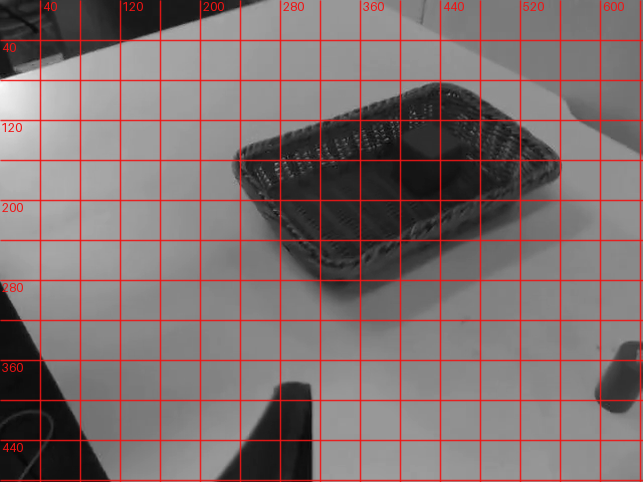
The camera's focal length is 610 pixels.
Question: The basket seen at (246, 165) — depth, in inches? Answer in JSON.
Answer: {"value_in": 22.9}

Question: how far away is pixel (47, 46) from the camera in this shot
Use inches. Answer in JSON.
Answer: {"value_in": 87.3}

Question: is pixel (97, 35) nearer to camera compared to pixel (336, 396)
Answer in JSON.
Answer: {"value": false}

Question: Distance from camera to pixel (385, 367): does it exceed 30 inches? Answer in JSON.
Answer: {"value": false}

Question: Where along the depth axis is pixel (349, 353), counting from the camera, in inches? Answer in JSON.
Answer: {"value_in": 19.9}

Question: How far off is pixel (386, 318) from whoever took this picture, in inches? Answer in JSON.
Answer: {"value_in": 21.0}

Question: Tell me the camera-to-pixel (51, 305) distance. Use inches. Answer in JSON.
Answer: {"value_in": 21.1}

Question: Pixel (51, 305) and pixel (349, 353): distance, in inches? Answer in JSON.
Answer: {"value_in": 10.3}

